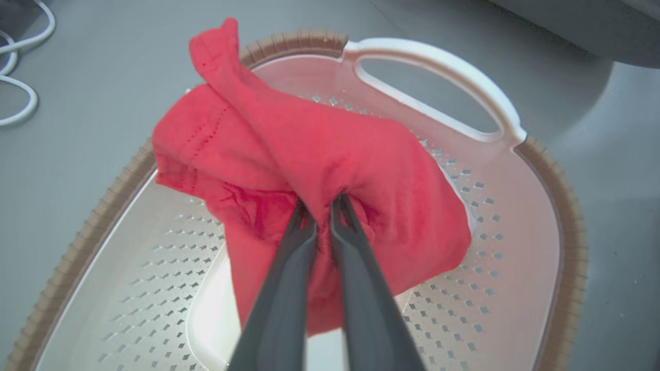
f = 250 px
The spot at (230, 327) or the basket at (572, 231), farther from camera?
spot at (230, 327)
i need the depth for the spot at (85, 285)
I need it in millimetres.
128
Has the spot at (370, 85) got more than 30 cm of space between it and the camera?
No
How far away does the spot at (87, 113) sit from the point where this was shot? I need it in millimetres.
296
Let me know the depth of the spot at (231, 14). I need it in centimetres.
32.9
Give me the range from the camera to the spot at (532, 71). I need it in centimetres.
32.9
